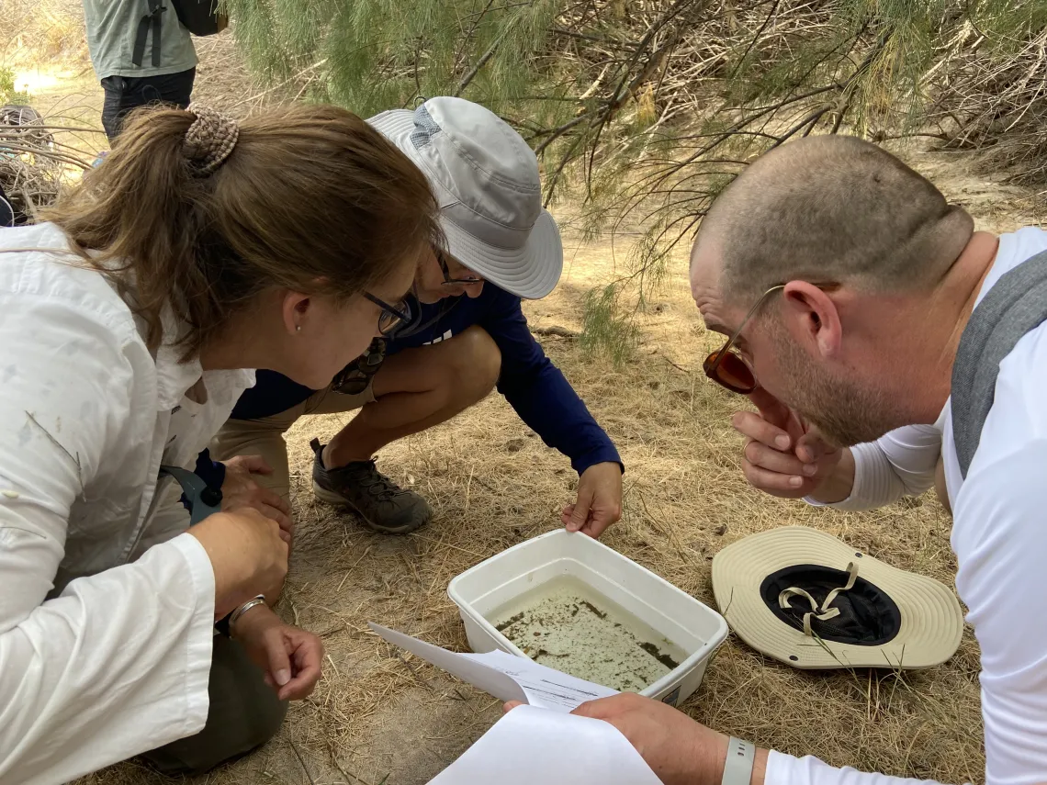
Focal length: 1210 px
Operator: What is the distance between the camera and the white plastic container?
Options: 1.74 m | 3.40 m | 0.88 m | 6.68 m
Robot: 1.74 m
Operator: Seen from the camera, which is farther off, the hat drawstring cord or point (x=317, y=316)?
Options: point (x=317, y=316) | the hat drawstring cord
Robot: the hat drawstring cord
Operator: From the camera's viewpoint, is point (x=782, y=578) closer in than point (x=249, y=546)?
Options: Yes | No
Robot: No
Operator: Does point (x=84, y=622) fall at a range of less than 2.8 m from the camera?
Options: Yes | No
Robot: Yes
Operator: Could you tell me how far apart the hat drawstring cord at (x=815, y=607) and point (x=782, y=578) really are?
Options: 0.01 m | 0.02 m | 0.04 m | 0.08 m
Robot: 0.08 m
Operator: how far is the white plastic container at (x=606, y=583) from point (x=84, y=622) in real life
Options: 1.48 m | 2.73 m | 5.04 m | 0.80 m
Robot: 0.80 m
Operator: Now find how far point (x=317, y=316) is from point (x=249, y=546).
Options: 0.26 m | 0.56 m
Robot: 0.26 m
